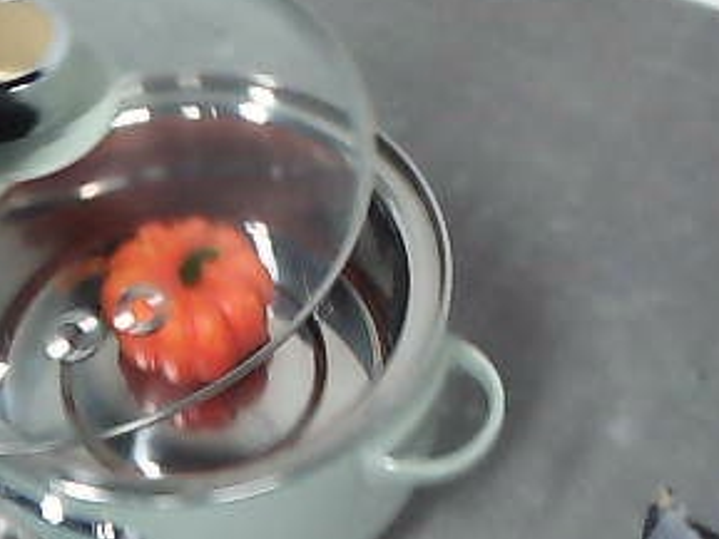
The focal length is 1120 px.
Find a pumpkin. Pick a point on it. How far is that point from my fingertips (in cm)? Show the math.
Where the fingertips would meet: at (252, 532), depth ≈ 13.4 cm
Pumpkin: at (185, 301), depth ≈ 50.7 cm
Ahead = object depth − fingertip depth = 50.7 − 13.4 = 37.3 cm
Right of the fingertips ≈ -3.1 cm
Down from the fingertips ≈ -3.3 cm
Straight-line distance = √(ahead² + right² + down²) = √(37.3² + (-3.1)² + (-3.3)²) = 37.6 cm
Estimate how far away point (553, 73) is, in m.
0.732
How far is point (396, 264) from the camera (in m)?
0.505
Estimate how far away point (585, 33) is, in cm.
75.1
